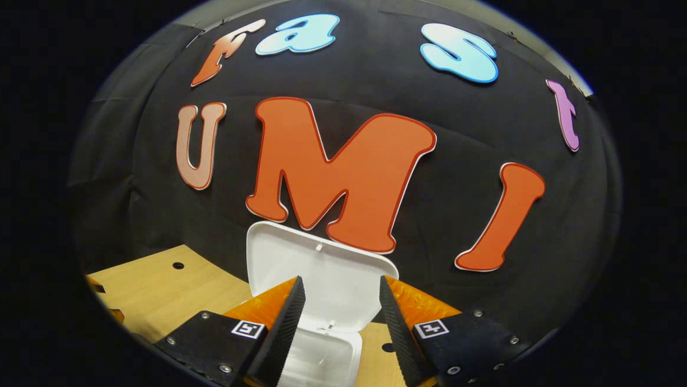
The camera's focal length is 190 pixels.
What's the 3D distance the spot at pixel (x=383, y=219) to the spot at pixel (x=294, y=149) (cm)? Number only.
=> 22.3
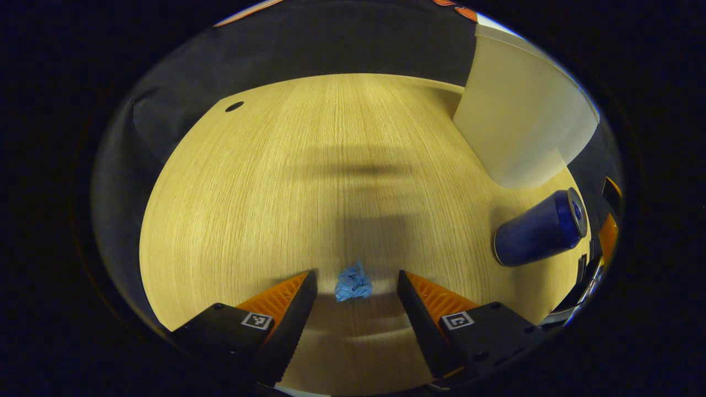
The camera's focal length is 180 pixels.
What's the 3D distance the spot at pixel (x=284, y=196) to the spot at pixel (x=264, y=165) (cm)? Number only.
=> 6.5
